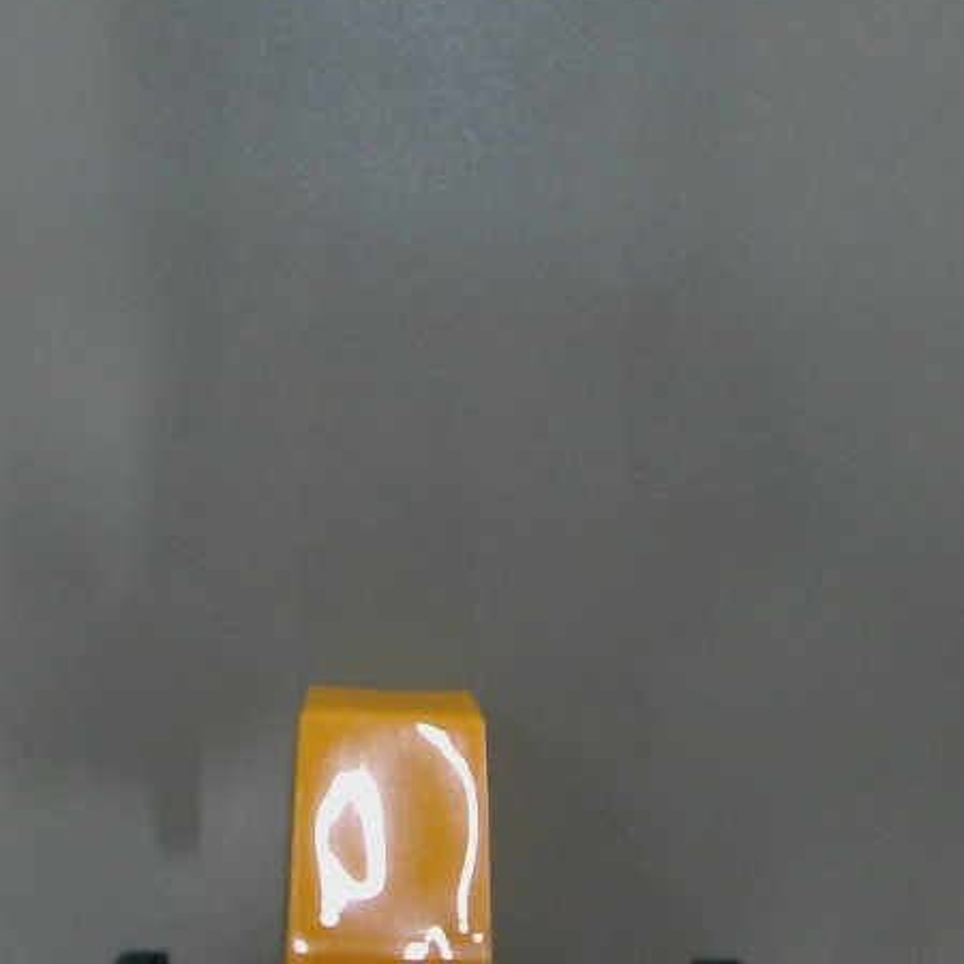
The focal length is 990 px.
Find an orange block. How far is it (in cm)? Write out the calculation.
Location: (393, 819)
Opposite edges: (294, 825), (487, 825)
Span in the image = 487 - 294 = 193 px
Physical span ~ 3.0 cm
Depth = focal length * physical span / span in the image = 990 * 3.0 / 193 = 15.4 cm
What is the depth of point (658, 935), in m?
0.183
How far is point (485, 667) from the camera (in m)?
0.184
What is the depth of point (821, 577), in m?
0.184
